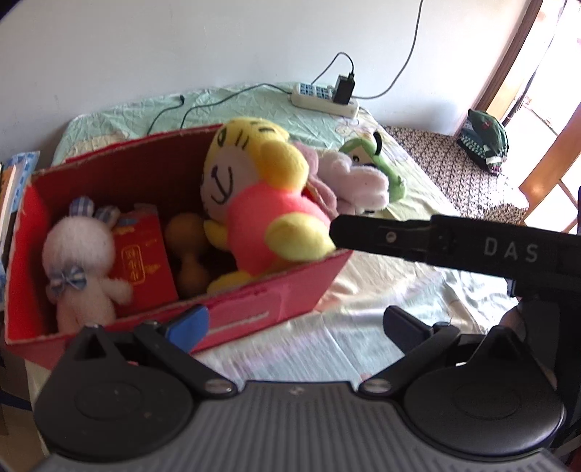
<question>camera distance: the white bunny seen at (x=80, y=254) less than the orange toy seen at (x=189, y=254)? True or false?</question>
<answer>true</answer>
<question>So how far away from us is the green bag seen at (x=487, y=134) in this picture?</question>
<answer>91.0 cm</answer>
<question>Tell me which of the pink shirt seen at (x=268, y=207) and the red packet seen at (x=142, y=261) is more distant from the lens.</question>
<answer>the red packet</answer>
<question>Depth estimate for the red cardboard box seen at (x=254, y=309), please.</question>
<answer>21.1 cm</answer>
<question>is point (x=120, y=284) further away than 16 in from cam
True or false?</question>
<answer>false</answer>
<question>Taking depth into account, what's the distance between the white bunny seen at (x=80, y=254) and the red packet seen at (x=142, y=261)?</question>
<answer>7.9 cm</answer>
